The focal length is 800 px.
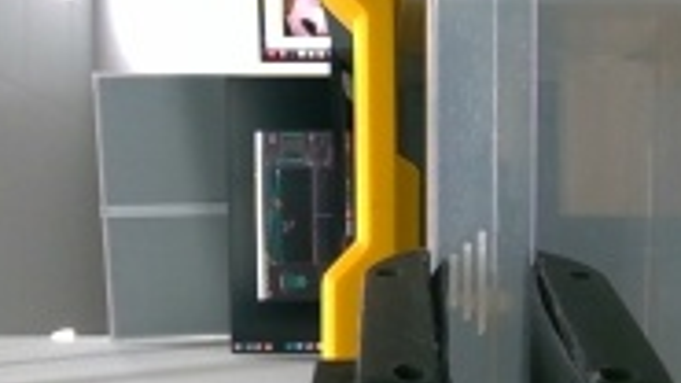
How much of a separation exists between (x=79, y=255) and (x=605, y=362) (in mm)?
3859

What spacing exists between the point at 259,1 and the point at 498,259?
1791 millimetres

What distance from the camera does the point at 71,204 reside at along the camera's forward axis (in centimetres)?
372.9

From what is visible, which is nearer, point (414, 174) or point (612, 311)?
point (612, 311)

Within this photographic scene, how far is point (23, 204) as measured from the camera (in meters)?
3.39

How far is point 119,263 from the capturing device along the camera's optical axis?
215.6 centimetres

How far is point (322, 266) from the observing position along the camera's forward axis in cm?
178.5

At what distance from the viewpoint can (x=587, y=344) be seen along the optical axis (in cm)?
7.9

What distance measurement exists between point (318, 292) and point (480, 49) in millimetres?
1713

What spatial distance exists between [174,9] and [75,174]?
98.5 centimetres

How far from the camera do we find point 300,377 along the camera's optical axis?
1.43 m

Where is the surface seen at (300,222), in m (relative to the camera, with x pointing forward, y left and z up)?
(1.787, 0.086, -0.073)

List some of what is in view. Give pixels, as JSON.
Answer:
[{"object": "thin transparent lip", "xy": [480, 292]}]

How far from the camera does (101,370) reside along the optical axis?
160.9cm

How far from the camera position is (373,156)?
184 millimetres

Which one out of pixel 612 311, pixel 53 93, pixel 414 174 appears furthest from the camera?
pixel 53 93

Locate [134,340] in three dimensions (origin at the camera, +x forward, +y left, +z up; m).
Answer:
(2.152, 0.548, -0.403)
